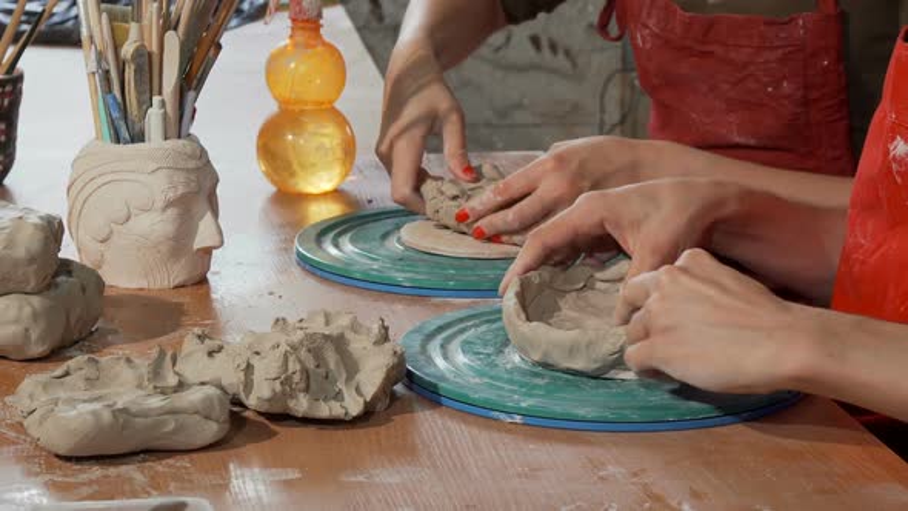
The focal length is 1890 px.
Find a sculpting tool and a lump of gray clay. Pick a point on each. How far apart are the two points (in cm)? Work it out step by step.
Sculpting tool: at (136, 82), depth: about 159.1 cm
Lump of gray clay: at (300, 367), depth: about 134.7 cm
Gap across the image: about 27.5 cm
Depth gap = 159.1 - 134.7 = 24.4 cm
Straight-line distance = sqrt(gap across the image^2 + depth gap^2) = sqrt(27.5^2 + 24.4^2) = 36.8 cm
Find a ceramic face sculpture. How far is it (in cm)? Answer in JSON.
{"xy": [145, 213], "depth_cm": 161.2}
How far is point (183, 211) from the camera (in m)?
1.618
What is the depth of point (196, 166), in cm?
161.2
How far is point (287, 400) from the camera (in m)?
1.344
